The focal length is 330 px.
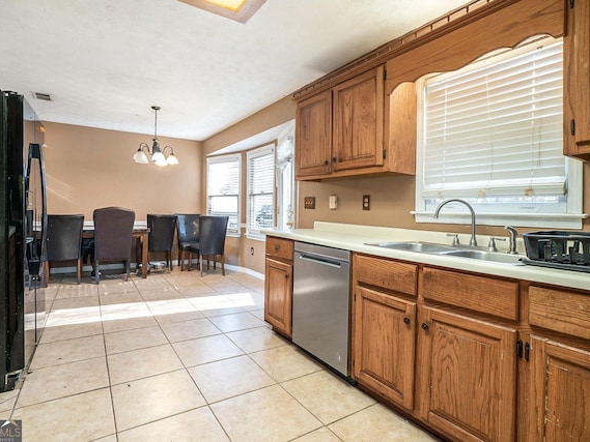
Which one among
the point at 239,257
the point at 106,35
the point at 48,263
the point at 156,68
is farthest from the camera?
the point at 239,257

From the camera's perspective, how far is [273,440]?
1.50 metres

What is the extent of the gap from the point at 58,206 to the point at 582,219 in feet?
20.3

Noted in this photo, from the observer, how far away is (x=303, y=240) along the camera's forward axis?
234 cm

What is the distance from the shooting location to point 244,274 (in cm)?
515

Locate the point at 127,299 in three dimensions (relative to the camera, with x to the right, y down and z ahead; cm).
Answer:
(-193, 91, 370)

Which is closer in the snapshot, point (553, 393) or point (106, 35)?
point (553, 393)

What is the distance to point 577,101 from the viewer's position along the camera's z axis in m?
1.35

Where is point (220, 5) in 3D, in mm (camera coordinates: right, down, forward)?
(-482, -1389, 2089)

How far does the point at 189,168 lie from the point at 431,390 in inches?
221

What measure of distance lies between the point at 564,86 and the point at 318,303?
169 cm

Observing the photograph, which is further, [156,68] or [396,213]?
[156,68]

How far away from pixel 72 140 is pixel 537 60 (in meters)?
5.91

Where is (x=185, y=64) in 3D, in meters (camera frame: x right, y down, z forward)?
(-0.99, -1.41, 2.92)

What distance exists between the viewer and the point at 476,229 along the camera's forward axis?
1992 millimetres

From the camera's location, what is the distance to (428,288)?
1.53 meters

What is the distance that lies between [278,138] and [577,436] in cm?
386

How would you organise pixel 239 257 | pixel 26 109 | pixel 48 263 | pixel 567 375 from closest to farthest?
pixel 567 375 → pixel 26 109 → pixel 48 263 → pixel 239 257

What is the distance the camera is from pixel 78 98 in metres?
3.87

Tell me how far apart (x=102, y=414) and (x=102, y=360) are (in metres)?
0.68

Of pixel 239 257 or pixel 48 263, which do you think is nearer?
pixel 48 263

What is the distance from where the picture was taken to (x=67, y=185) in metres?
5.12

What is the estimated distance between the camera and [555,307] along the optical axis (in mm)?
1129
